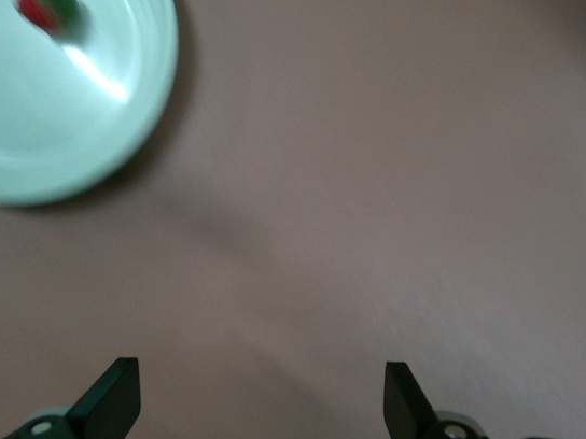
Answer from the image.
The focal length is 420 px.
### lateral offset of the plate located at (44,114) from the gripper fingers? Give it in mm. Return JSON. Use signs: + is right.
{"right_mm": -144}

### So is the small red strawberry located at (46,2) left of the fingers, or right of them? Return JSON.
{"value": "left"}

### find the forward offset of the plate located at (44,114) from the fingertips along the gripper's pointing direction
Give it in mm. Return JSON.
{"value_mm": 108}

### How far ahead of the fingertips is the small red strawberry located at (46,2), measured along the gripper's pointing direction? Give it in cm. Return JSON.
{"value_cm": 9.2}

